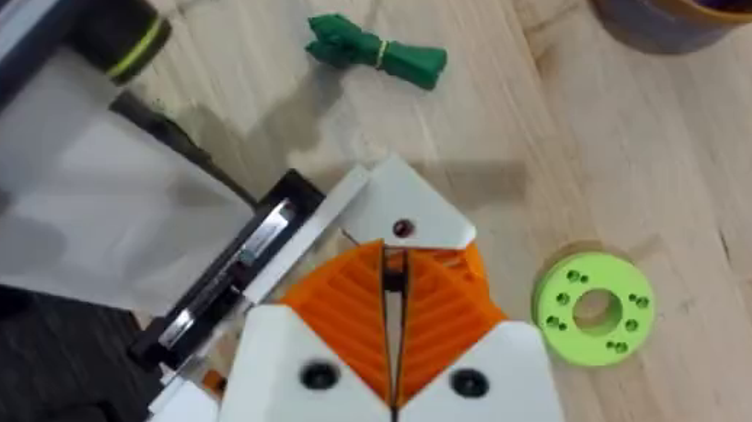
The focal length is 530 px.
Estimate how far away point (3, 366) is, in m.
1.247
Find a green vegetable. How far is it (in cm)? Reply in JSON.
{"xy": [373, 48], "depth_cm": 36.4}
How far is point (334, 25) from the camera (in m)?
0.358
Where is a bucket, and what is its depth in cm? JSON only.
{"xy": [677, 12], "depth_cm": 33.1}
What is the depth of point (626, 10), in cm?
37.5
